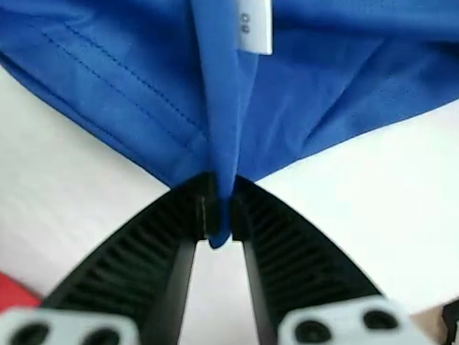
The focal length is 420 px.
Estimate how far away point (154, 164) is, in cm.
16.4
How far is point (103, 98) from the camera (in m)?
0.158
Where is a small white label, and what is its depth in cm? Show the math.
Position in the image: (254, 21)
Opposite edges: (238, 22), (272, 22)
Size in pixels = 272 - 238 = 34 px
True size ≈ 1.1 cm
Distance = focal length × true size / size in pixels = 420 × 1.1 / 34 = 13.6 cm
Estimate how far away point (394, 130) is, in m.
0.171
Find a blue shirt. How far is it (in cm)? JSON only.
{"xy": [319, 79], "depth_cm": 15.7}
